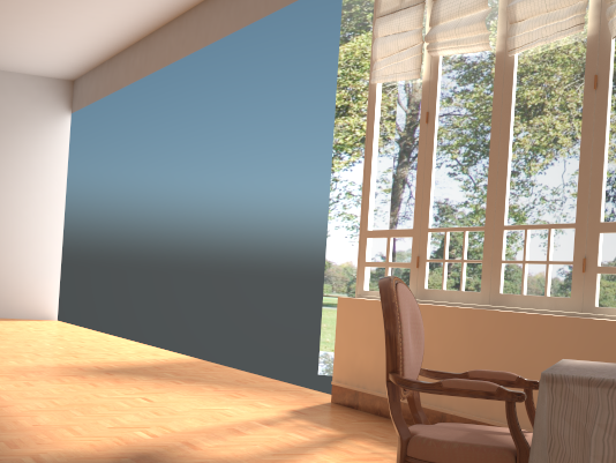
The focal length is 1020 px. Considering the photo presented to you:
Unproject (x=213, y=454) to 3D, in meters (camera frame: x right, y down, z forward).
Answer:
(-0.47, 1.12, 5.09)

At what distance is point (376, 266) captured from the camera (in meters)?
7.55

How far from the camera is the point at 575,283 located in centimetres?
561

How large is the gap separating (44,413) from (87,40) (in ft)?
29.4

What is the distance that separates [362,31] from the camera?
14095 mm

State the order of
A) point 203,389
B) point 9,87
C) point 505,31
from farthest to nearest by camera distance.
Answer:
point 9,87
point 203,389
point 505,31

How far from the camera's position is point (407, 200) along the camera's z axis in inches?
286

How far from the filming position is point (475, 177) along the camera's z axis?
6.55 metres

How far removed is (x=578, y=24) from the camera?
225 inches

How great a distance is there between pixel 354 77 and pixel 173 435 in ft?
30.1

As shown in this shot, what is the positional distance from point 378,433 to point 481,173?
1.75 metres

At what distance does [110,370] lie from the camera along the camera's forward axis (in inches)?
358

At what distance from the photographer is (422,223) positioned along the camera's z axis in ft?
23.1

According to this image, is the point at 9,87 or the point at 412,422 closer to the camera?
the point at 412,422

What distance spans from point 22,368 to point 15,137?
28.8ft

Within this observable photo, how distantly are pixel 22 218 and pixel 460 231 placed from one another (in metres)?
11.6

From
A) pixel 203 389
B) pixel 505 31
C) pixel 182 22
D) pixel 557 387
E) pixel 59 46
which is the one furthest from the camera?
pixel 59 46

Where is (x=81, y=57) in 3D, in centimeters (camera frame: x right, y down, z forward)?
(-335, -257, 1522)

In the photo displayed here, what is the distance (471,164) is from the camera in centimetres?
660

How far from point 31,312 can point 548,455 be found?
14893mm

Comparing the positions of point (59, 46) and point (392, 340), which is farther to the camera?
point (59, 46)

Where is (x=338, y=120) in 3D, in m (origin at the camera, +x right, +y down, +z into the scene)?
(0.42, -1.52, 14.13)

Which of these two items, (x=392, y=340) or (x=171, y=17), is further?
(x=171, y=17)
